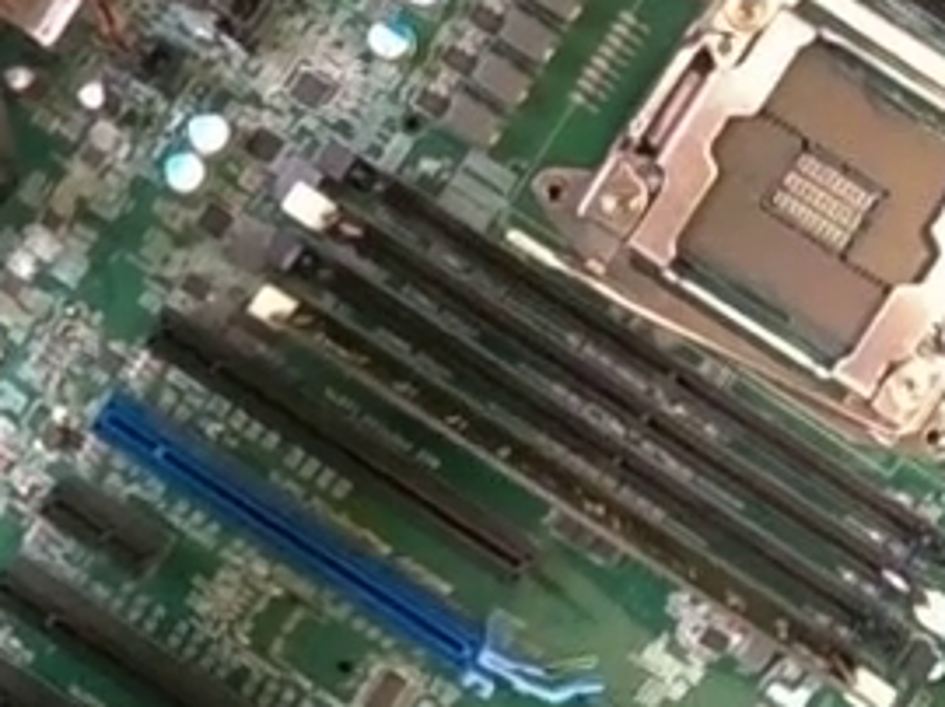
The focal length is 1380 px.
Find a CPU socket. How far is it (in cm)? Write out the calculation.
Pixel: (824, 201)
Opposite edges: (724, 356), (905, 28)
Size in pixels = sqrt((905 - 724)^2 + (356 - 28)^2) = 375 px
Real size ≈ 7.7 cm
Depth = focal length * real size / size in pixels = 1380 * 7.7 / 375 = 28.3 cm
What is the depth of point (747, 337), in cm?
27.8
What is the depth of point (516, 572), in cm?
27.3
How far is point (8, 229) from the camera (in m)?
0.29
